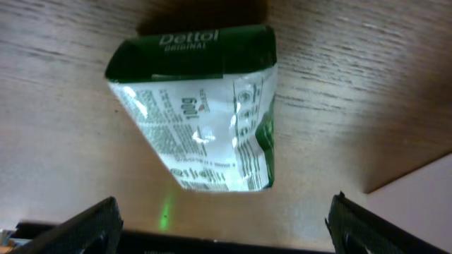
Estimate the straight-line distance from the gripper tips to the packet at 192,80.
0.056 meters
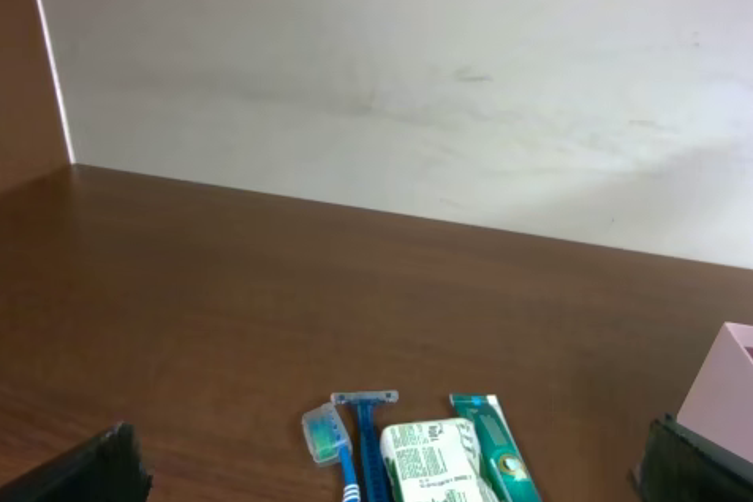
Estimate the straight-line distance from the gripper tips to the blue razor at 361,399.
0.257 meters
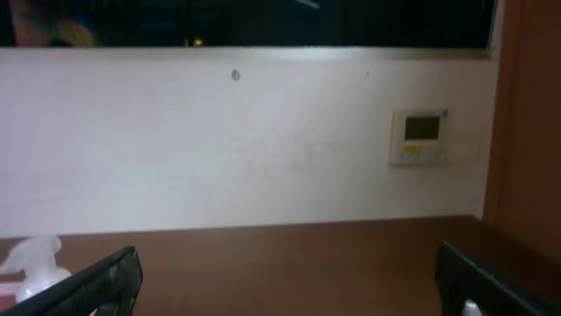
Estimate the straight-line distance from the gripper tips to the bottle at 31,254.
0.285 meters
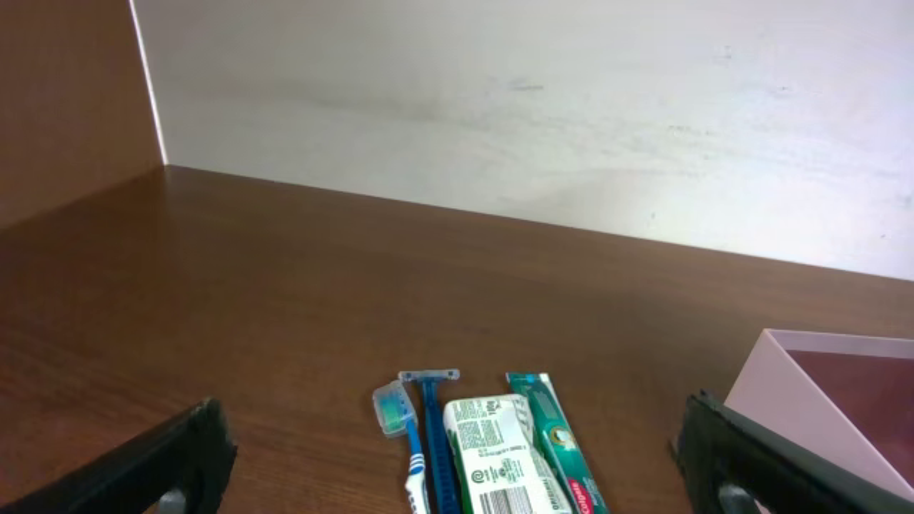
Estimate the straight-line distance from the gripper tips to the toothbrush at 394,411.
0.225 meters
